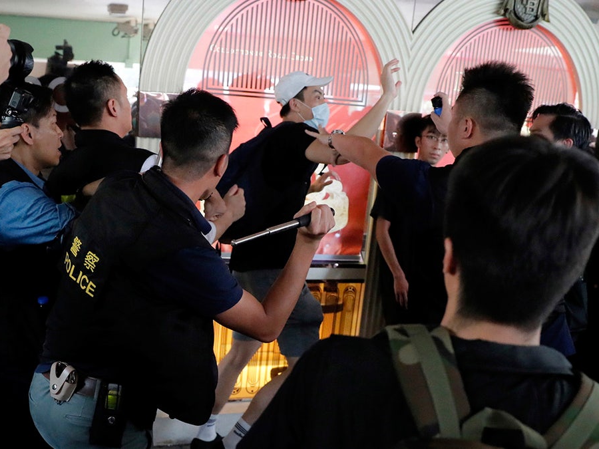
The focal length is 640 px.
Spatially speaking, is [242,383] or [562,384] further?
[242,383]

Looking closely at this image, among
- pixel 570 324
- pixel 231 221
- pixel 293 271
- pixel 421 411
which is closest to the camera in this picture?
pixel 421 411

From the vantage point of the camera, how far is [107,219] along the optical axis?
5.49 ft

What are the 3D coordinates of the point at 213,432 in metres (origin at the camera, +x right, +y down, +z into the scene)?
(-0.42, 1.01, 3.11)

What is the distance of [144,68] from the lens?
9.73ft

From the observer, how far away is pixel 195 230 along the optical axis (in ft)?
5.51

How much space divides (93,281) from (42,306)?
0.80 metres

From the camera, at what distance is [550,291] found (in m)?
0.95

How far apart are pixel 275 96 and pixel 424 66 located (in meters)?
0.86

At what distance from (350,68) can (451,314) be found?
254cm

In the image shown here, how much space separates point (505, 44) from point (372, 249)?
4.52 feet

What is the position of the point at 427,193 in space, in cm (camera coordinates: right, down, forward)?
(40, -10, 201)

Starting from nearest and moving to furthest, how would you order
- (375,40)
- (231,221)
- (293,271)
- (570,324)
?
(293,271), (231,221), (570,324), (375,40)

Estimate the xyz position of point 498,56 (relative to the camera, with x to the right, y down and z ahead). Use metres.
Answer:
(1.13, -0.95, 3.60)

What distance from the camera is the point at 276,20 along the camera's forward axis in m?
3.22

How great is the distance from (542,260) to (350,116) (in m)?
2.56

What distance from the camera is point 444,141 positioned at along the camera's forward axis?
3.40 metres

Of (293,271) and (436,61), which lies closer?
(293,271)

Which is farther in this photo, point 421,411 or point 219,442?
point 219,442

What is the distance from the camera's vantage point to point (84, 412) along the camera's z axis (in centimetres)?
175

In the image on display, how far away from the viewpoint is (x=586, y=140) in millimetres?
2880

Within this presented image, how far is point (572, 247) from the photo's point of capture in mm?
931

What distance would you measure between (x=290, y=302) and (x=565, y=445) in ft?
3.37
